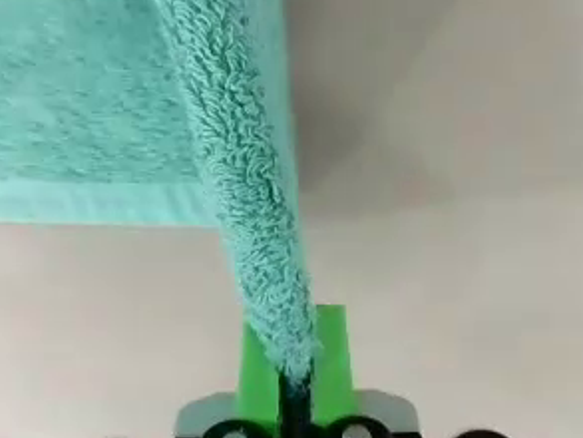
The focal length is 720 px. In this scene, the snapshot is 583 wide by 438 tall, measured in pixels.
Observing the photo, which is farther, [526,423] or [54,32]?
[526,423]

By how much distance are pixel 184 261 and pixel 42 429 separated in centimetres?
13.5

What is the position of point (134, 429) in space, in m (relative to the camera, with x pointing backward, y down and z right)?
(-0.323, 0.099, -0.073)

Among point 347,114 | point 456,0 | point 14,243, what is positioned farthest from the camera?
point 14,243

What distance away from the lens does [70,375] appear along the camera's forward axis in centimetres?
31.5

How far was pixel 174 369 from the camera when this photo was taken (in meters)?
0.302

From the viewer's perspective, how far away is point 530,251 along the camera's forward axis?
0.825 feet

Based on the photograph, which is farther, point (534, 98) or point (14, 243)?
point (14, 243)

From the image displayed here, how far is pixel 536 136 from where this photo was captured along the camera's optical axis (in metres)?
0.233

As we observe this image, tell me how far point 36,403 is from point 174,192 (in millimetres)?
143

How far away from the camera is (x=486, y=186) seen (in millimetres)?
243

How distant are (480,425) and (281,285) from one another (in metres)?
0.187

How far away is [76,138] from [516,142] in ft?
0.522

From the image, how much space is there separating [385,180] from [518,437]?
0.131m

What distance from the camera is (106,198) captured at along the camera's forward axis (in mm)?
271

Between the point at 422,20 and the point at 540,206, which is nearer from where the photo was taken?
the point at 422,20

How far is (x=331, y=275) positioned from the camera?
0.269m

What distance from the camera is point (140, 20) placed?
0.782 feet

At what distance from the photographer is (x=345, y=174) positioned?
250 mm

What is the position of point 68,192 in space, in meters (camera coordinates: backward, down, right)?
(-0.273, -0.010, -0.087)

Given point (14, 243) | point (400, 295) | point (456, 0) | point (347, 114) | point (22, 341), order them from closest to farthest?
point (456, 0) < point (347, 114) < point (400, 295) < point (14, 243) < point (22, 341)

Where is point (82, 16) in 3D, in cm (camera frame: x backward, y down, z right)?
(-24.1, -7.0, -7.4)

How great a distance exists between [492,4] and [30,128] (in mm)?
174
